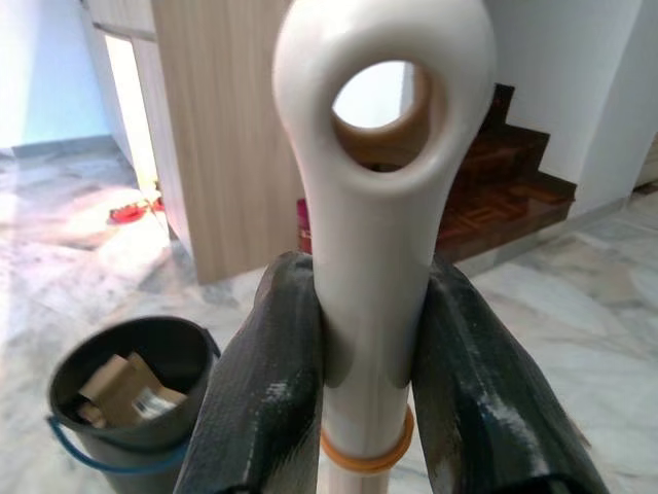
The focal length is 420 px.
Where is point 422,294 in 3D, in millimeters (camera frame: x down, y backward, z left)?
(9, -74, -15)

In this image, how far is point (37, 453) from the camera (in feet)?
2.833

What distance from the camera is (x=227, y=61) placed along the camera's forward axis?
1.088 metres

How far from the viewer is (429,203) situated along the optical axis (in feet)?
0.203

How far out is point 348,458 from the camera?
0.101 metres

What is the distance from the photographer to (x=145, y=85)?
1239 millimetres

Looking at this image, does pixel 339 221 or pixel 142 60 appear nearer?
pixel 339 221

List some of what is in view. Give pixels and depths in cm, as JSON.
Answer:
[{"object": "broom", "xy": [376, 206], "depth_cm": 6.0}]

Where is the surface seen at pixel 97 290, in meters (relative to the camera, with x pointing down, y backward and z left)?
(0.139, -1.310, 0.742)

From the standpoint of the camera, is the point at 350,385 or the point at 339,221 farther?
the point at 350,385

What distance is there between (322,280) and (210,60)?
1.145 m

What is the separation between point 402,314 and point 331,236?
0.020 metres

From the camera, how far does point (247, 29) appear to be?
42.49 inches

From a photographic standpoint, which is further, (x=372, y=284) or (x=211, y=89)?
(x=211, y=89)

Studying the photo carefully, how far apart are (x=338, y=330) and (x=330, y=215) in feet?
0.078

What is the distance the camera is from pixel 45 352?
1080mm

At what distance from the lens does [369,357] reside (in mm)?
78

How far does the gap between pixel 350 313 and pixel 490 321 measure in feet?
0.079
